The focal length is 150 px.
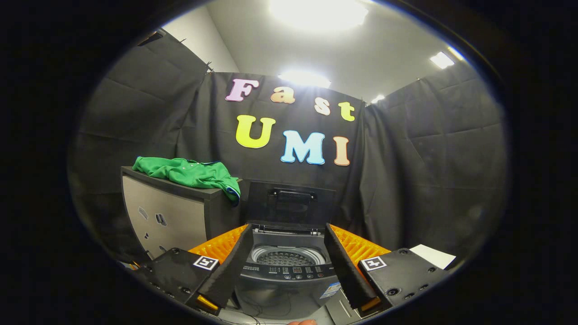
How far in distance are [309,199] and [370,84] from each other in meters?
2.991

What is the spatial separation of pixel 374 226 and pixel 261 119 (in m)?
1.360

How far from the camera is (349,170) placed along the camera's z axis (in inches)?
52.03

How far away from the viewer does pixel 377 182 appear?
3.421ft

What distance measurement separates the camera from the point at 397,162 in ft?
3.023

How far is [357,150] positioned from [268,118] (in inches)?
35.32

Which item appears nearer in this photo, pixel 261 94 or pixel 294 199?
pixel 294 199

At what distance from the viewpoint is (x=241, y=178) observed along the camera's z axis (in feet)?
3.630

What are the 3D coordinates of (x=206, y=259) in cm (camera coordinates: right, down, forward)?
(-5.2, 6.3, 6.0)

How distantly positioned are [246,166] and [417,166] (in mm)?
1277

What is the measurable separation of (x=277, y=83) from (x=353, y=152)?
109.5 cm

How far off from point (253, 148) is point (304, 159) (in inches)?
16.92

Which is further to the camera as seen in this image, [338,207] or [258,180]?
[338,207]

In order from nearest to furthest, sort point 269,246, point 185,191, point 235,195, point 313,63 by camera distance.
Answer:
1. point 185,191
2. point 235,195
3. point 269,246
4. point 313,63

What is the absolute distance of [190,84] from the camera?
0.887m

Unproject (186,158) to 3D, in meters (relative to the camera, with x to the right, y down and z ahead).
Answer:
(-0.844, -0.093, 0.948)

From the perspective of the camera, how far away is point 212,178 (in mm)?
361

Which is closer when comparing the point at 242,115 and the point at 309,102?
the point at 242,115

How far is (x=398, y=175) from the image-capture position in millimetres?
888

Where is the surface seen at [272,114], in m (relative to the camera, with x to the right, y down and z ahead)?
(-0.181, -0.545, 1.214)

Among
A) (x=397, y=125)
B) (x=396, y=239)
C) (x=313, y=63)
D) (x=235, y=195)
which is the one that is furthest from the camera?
(x=313, y=63)

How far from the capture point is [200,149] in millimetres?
1010

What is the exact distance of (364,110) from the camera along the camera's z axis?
4.571 ft
